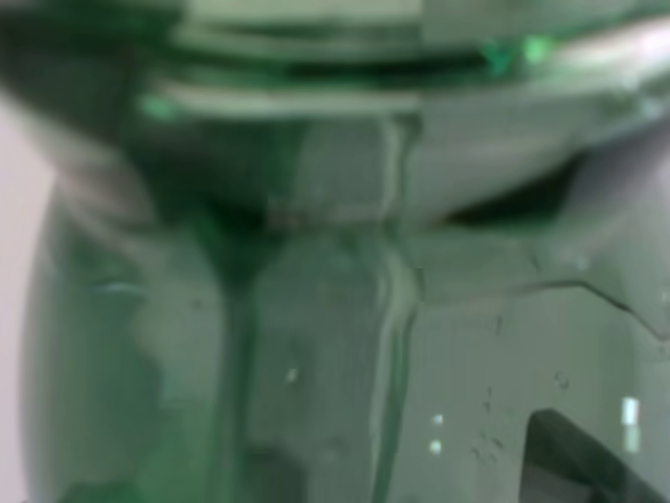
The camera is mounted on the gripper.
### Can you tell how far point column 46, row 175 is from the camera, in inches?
9 in

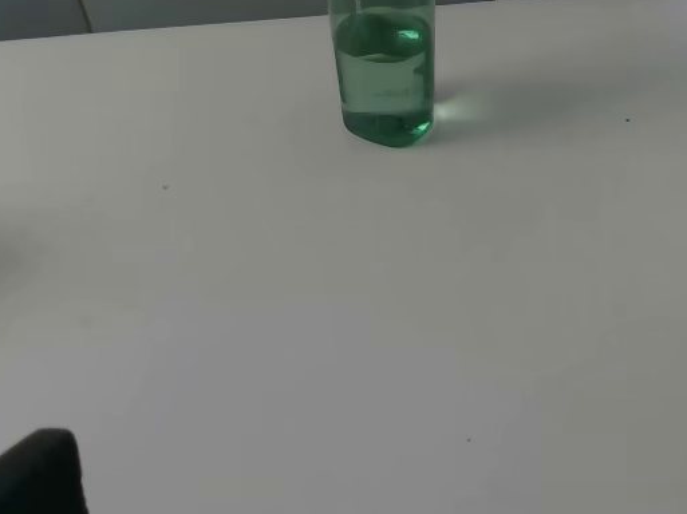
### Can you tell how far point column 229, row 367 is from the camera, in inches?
17 in

